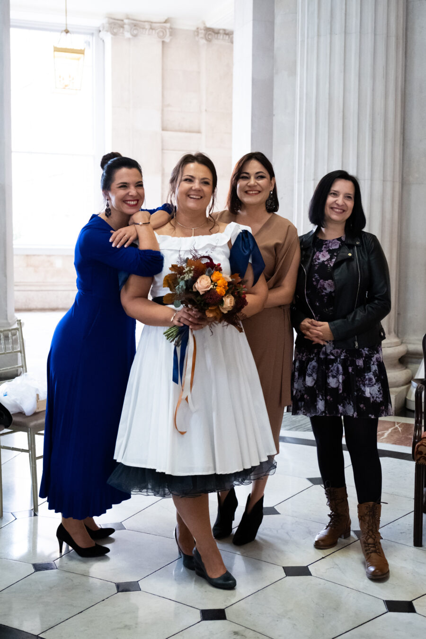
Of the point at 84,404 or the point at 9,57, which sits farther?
the point at 9,57

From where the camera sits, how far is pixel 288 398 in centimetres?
325

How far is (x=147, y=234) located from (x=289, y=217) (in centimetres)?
416

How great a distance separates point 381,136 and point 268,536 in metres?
3.81

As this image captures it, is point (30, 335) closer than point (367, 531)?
No

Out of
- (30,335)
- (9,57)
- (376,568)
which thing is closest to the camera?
(376,568)

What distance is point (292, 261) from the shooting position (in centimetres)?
317

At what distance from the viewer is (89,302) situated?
3.00 meters

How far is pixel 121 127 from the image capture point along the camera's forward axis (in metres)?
14.4

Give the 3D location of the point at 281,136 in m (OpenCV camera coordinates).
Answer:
(0.70, -1.88, 6.60)

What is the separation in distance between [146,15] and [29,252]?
583 cm

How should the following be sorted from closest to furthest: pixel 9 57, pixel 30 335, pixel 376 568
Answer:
pixel 376 568
pixel 9 57
pixel 30 335

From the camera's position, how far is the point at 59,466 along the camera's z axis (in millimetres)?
3072

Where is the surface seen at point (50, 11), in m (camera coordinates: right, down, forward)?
(-3.54, -6.73, 14.05)

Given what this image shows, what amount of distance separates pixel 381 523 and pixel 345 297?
1403 millimetres

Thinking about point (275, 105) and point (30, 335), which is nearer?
point (275, 105)

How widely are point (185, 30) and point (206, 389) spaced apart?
13.7 m

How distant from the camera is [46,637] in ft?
8.25

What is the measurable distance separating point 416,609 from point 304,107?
4388mm

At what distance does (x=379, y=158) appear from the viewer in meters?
5.75

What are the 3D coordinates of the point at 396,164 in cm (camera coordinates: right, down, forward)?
(167, -142, 586)

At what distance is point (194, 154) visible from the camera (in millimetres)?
2863

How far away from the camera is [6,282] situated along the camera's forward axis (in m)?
5.99
